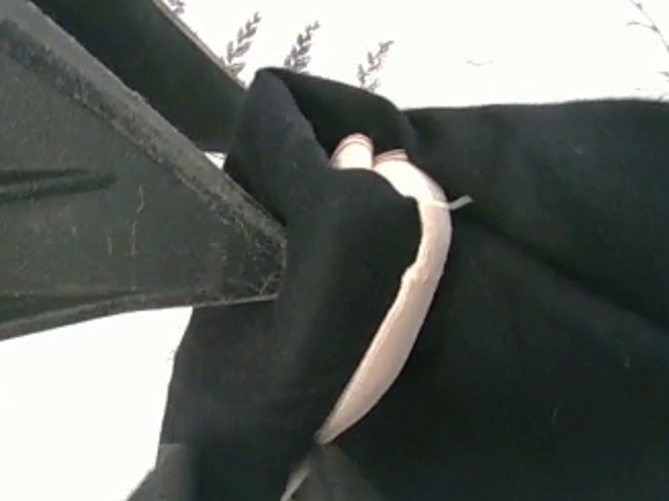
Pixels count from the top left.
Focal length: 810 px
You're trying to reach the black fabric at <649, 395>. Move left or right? right
